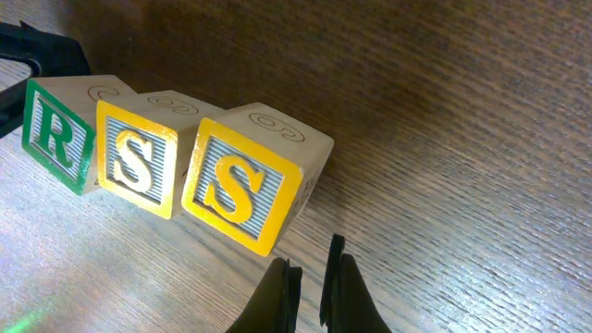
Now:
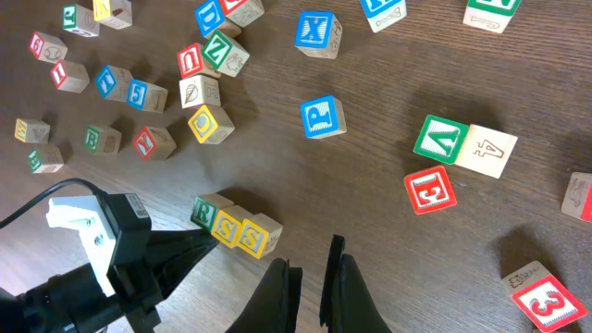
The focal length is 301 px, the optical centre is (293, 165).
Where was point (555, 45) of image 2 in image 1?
out of view
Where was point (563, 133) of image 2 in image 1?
out of view
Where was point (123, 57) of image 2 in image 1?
out of view
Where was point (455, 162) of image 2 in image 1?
out of view
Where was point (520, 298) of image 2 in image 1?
out of view
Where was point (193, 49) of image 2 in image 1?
out of view
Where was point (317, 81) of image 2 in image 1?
out of view
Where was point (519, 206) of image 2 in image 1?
out of view
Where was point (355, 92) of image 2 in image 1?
out of view
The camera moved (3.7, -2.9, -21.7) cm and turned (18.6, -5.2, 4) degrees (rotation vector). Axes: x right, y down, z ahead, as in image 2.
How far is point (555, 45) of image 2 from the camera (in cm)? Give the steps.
In image 1: out of view, so can't triangulate
Estimated depth ≈ 21.4 cm
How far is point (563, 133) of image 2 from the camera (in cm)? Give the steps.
In image 1: out of view, so can't triangulate
Estimated depth ≈ 21.4 cm
